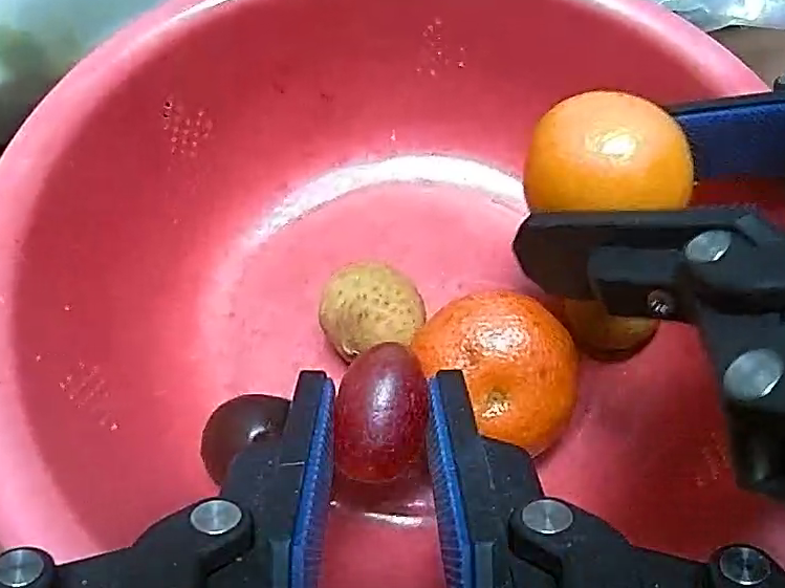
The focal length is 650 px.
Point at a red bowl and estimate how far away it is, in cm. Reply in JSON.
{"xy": [63, 227], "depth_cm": 13.5}
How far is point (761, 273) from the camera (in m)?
0.078
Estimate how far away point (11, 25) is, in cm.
15.5
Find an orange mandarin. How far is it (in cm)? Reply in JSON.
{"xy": [497, 369], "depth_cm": 12.9}
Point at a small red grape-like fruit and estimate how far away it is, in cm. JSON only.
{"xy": [380, 423], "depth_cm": 11.2}
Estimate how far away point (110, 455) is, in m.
0.116
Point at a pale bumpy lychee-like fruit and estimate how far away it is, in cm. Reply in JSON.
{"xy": [372, 307], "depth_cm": 14.8}
